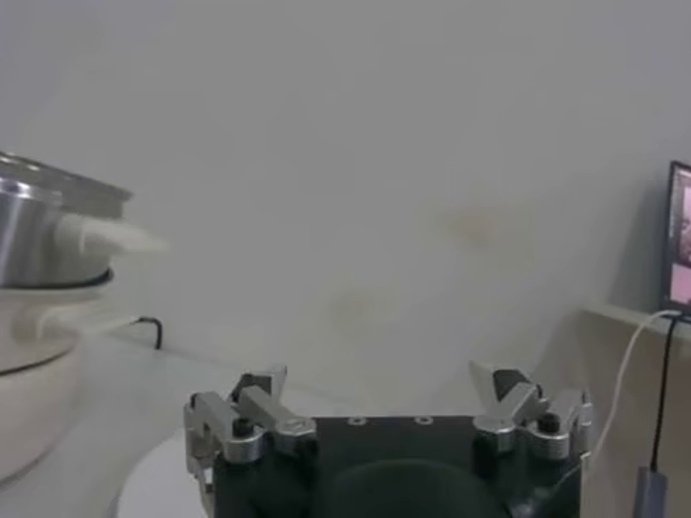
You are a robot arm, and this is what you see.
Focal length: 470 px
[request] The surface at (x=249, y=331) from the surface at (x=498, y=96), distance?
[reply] 51.9 centimetres.
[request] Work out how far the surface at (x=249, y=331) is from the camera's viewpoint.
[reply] 70.0 centimetres.
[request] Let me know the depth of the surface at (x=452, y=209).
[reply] 70.8 centimetres.
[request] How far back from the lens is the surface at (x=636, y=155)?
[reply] 72.2 centimetres.
